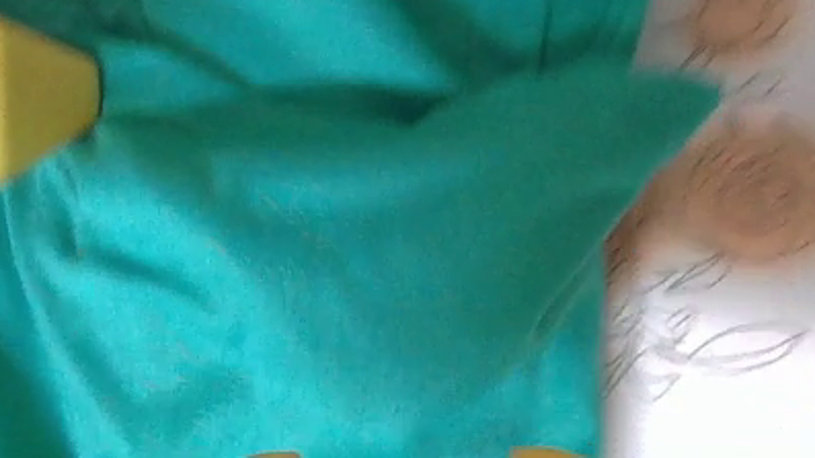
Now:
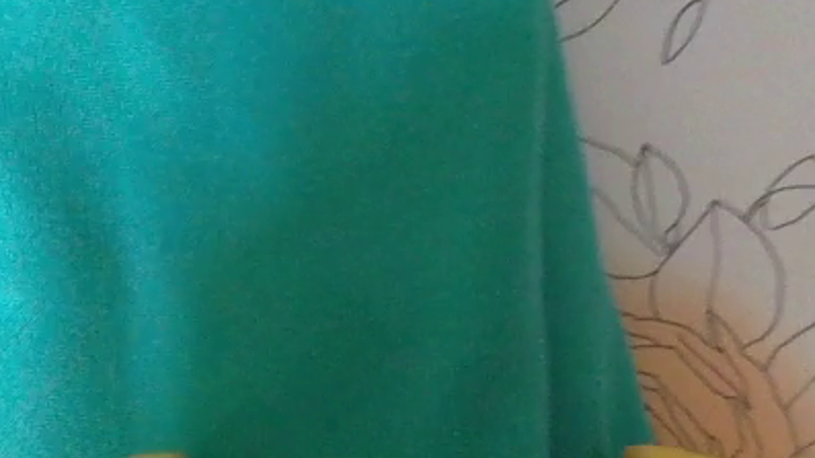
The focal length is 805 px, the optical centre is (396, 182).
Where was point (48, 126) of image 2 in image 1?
[225, 55]
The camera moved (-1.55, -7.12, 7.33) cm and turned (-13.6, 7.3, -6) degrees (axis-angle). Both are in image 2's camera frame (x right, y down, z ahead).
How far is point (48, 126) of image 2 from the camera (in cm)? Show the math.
Same point in image 1: (225, 55)
Lens distortion: small
With the camera's turn undone = (225, 55) rotated by (13.6, -7.3, 6) degrees = (124, -187)
Parallax in y = -187 − 126 = -313 px
Pixels from centre = -187 − 182 = -369 px
Depth = (focal length × move down − pixels from centre × move ahead) / parallax = (805 × (-7.12) − (-369) × 7.33) / (-313) = (-5731.6 − (-2704.77)) / (-313) = -3026.83 / (-313) = 9.7 cm
